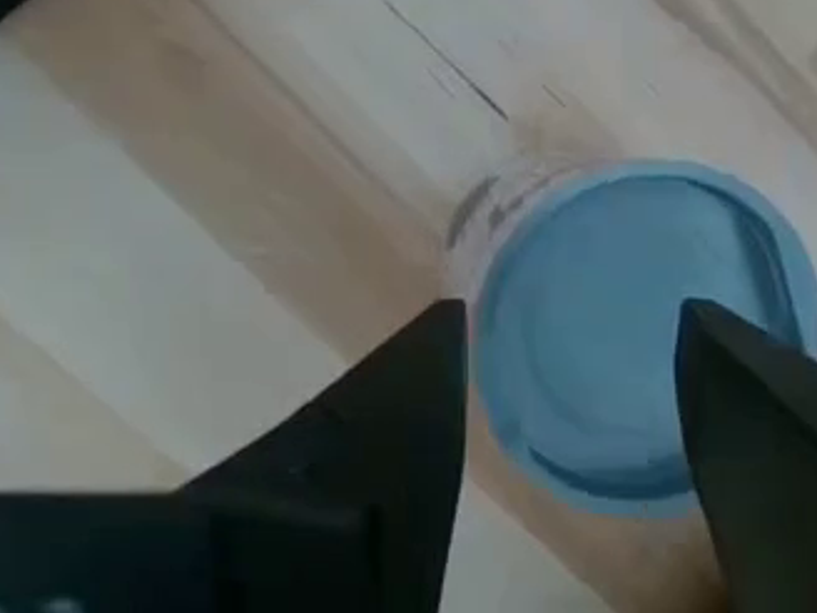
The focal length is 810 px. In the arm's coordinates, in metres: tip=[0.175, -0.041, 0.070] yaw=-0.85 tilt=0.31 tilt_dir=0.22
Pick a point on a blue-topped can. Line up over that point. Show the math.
Blue-topped can: at (638, 332)
Spot straight below the gripper: (539, 297)
Gap right in the image ≈ 0.018 m
Gap up in the image ≈ -0.008 m
Image right, in the arm's axes = (cos(yaw), sin(yaw)) = (cos(-0.85), sin(-0.85)) = (0.660, -0.751)
Image up, in the arm's axes = (-sin(yaw), cos(yaw)) = (0.751, 0.660)
Move = gap right * image right + gap up * image up = 0.018 * (0.660, -0.751) + (-0.008) * (0.751, 0.660) = (0.006, -0.019) m
New position = tip + move = (0.175, -0.041) + (0.006, -0.019) = (0.181, -0.060) m
Distance to move = sqrt(0.006^2 + (-0.019)^2) = 0.01992 m
Lined up already (within 0.02 m)? 0.01992 < 0.02, so yes
